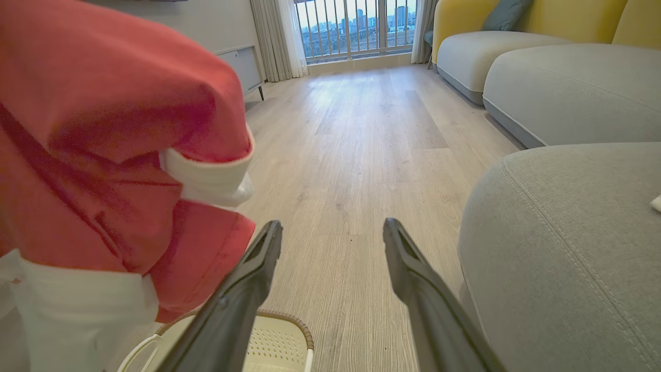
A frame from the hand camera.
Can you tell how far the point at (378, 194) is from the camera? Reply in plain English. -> That's 100.9 cm.
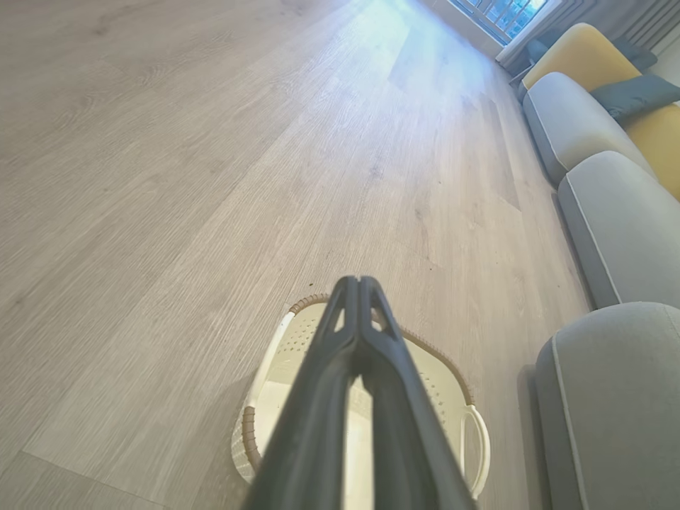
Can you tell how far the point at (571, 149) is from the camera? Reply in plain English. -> That's 171.0 cm.
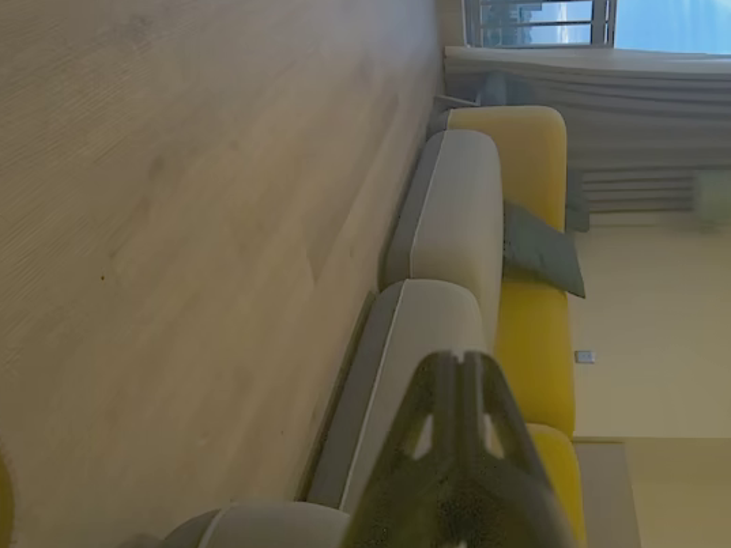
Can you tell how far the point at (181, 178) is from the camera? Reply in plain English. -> That's 102.1 cm.
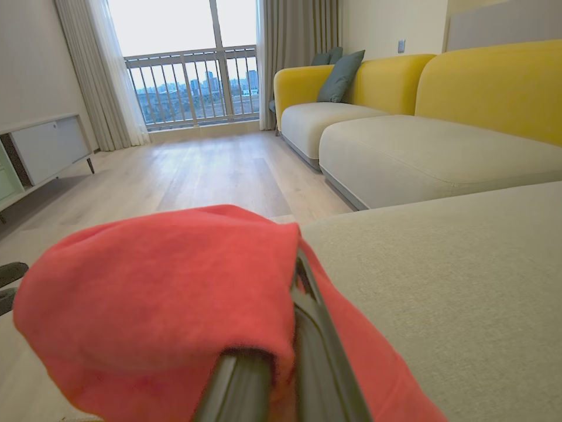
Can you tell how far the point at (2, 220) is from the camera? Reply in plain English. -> That's 170.7 cm.
